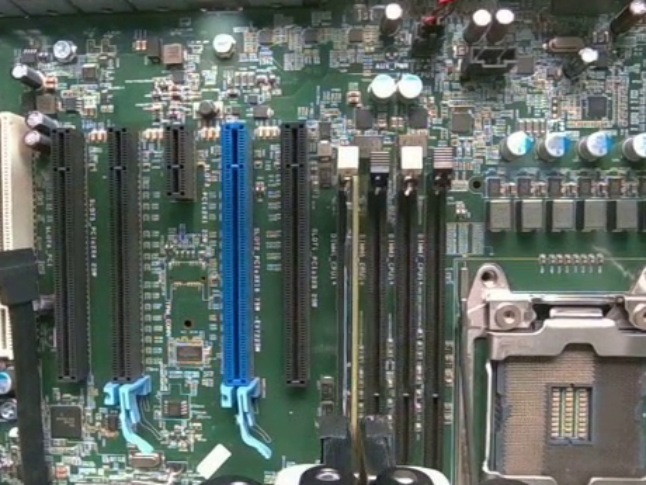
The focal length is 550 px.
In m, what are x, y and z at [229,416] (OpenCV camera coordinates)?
(-0.034, 0.063, 0.198)

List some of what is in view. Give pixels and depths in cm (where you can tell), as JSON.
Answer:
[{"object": "ram", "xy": [354, 318]}, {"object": "motherboard", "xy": [197, 85], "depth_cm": 19.8}, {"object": "empty processor socket", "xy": [573, 402], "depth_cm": 19.1}]

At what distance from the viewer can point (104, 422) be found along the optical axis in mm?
200

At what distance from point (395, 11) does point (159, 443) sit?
17.2 centimetres

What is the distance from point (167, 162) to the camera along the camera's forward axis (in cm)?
19.0

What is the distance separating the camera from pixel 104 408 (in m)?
0.200

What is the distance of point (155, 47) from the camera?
196 mm

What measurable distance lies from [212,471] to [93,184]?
114 millimetres

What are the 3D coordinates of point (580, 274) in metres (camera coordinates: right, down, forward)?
(0.089, 0.011, 0.192)

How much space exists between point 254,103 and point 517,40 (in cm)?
9.3

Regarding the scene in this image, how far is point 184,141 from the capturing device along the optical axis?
189 mm

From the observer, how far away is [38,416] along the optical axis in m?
0.195

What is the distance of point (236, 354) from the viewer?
0.622 ft

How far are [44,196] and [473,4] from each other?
16.6 cm

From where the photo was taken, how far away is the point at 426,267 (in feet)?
0.633
